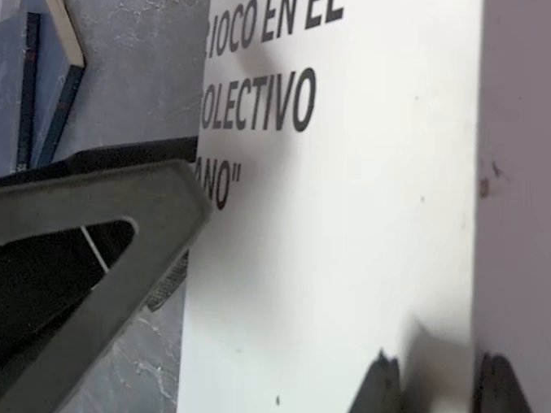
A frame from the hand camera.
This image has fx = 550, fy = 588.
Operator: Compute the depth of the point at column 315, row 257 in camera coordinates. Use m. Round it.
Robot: ~0.14 metres.
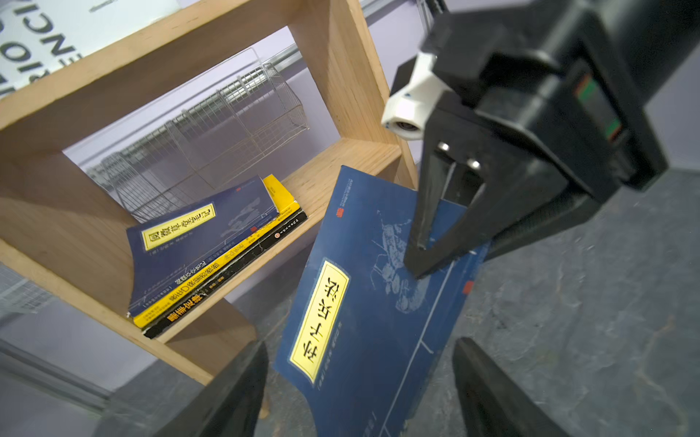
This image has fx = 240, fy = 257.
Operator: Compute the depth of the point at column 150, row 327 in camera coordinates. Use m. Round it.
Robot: ~0.27 metres.
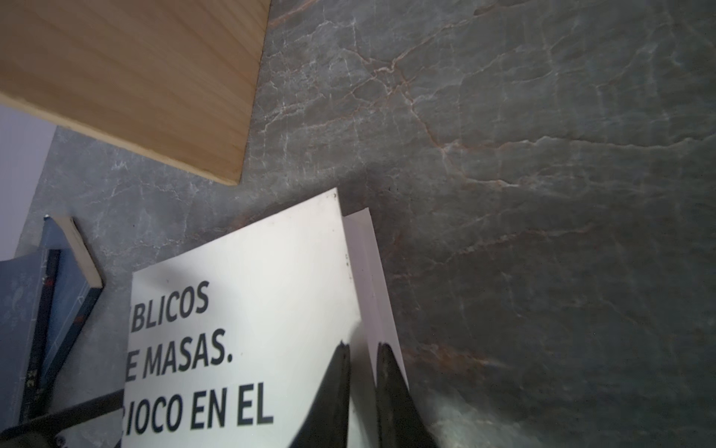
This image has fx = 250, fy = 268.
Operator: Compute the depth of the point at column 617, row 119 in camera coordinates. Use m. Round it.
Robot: ~0.11 metres.
